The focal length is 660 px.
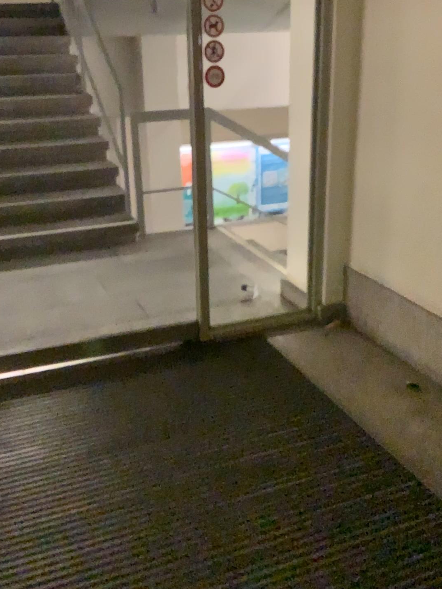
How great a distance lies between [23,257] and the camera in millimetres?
4728

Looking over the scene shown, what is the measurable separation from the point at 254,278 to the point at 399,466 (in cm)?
199

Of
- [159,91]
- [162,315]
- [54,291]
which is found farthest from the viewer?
[159,91]

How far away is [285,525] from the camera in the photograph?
2.11m

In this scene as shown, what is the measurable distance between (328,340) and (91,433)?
1.32m

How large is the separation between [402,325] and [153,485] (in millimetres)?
1410

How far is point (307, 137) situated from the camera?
328cm

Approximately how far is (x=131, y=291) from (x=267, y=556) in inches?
91.0

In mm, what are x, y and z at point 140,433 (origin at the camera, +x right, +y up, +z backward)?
(-311, -535, -2604)

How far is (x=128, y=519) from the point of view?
2150 millimetres

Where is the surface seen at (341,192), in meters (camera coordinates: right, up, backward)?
(0.60, 0.51, -3.30)

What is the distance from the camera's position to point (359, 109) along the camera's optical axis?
3.11 metres

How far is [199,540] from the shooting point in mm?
2059

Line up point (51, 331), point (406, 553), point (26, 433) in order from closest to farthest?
point (406, 553) < point (26, 433) < point (51, 331)

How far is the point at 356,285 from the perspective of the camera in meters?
3.42

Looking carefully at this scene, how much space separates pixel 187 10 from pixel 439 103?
113cm

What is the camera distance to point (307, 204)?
339cm

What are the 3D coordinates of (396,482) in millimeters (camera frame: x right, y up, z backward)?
(595, -634, -2287)

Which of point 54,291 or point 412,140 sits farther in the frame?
point 54,291

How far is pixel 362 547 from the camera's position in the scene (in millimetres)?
2011

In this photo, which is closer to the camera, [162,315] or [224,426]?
[224,426]

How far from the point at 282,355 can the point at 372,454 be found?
2.76 feet
